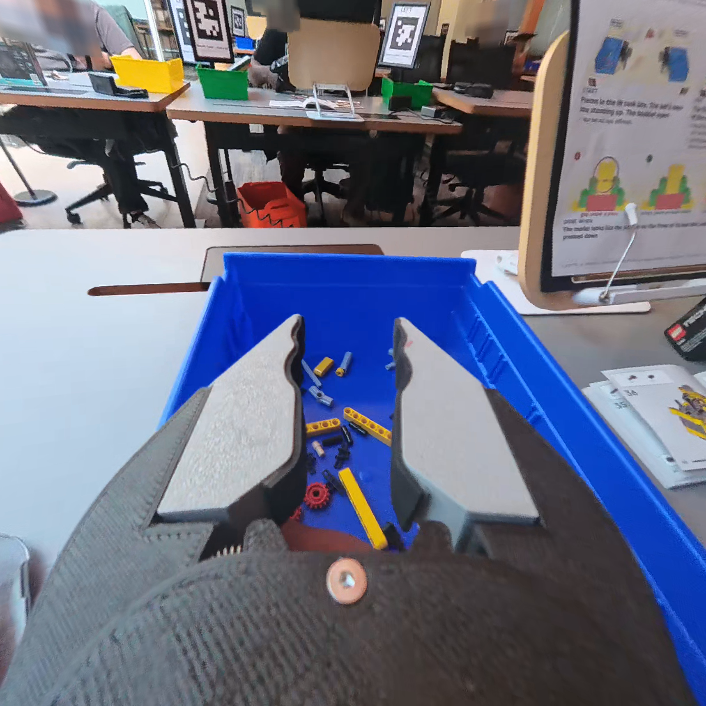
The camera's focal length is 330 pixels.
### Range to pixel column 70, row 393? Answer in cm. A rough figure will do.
28 cm

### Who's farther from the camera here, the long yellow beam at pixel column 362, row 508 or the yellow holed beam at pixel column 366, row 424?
the yellow holed beam

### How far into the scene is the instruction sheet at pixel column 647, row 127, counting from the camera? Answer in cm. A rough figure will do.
30 cm

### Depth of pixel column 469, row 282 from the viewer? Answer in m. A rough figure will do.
0.29 m

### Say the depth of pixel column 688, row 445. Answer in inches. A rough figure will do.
10 in

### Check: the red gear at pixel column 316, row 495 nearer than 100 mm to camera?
no

